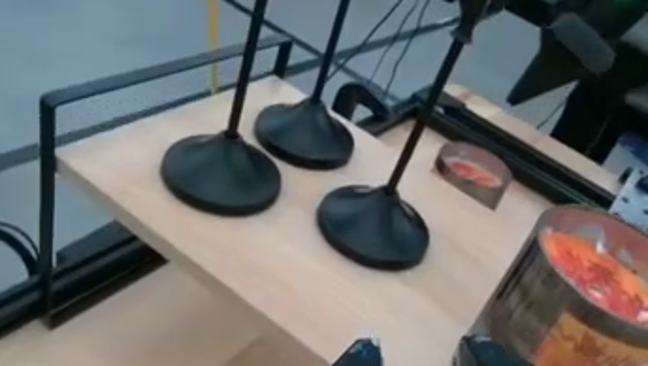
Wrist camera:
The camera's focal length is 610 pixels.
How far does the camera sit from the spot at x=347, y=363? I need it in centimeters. ~9.0 cm
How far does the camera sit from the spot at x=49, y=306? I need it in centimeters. ~42.2 cm
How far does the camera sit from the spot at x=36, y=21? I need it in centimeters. ~254.3 cm
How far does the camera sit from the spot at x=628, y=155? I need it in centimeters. ~102.4 cm
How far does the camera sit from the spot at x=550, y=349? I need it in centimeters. ~22.0 cm
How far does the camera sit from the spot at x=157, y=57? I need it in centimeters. ~257.1 cm
